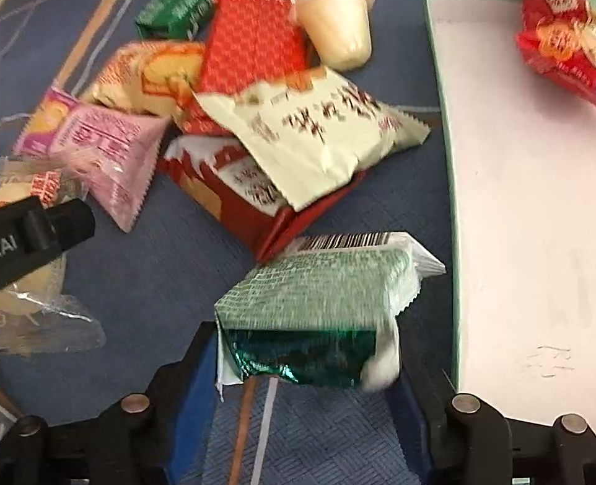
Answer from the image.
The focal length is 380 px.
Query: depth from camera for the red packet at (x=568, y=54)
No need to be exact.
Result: Roughly 5 in from the viewpoint.
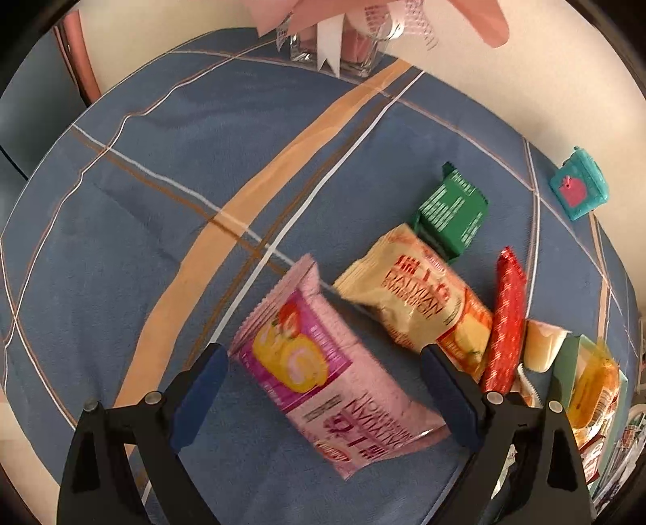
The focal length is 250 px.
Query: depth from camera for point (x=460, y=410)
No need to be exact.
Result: Roughly 3 in from the viewpoint.
